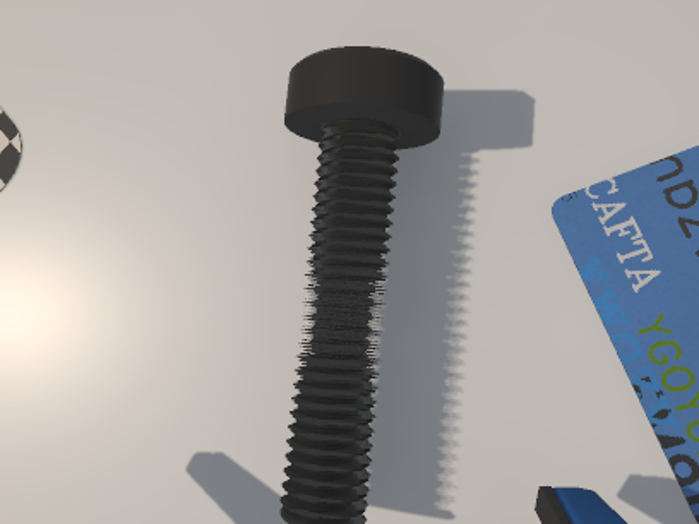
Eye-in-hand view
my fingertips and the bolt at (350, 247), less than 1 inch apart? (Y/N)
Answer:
N
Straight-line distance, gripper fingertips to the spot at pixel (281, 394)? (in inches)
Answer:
1.4 inches
